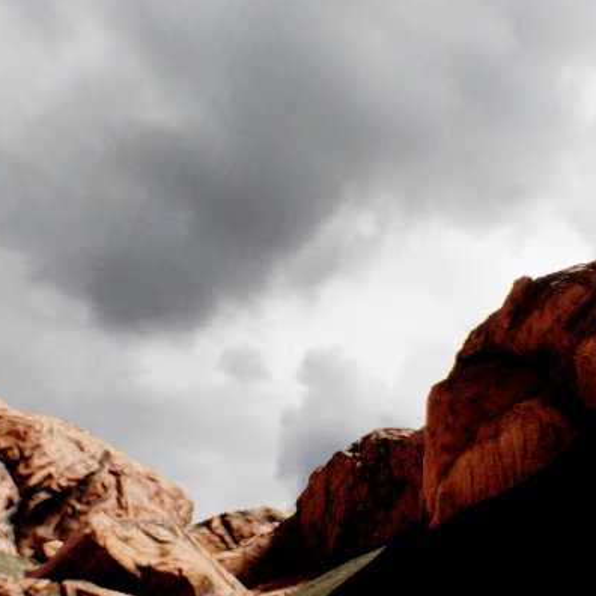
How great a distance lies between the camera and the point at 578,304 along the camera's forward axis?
1680 centimetres

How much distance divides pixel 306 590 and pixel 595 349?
61.9ft

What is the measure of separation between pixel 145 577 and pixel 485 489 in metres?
12.4

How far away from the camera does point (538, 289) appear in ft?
64.9

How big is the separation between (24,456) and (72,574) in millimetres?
43786

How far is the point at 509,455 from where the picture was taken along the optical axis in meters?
15.9

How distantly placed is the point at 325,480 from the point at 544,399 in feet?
89.2

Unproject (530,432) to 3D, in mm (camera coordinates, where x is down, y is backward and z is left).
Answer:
(4752, -15744, -8197)

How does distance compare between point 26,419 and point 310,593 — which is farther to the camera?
point 26,419

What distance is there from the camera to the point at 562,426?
15.2m

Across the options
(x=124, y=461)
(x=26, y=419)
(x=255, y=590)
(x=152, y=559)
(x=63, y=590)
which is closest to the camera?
(x=63, y=590)

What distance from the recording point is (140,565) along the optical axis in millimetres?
16489

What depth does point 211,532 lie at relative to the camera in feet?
205

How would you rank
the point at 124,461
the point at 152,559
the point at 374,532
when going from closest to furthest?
the point at 152,559
the point at 374,532
the point at 124,461

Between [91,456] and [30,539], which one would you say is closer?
[30,539]

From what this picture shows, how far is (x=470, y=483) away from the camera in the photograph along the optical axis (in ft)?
55.0

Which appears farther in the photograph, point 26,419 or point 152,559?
point 26,419

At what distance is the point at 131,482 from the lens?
62.0 m

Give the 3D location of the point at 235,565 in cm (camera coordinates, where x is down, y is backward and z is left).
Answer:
(1932, -3318, 443)

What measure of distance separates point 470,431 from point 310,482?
27753mm

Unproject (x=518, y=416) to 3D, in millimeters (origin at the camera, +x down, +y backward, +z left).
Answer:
(4277, -16239, -7965)

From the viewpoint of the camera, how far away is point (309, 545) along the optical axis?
36.1 m

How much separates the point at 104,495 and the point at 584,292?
59.0 m
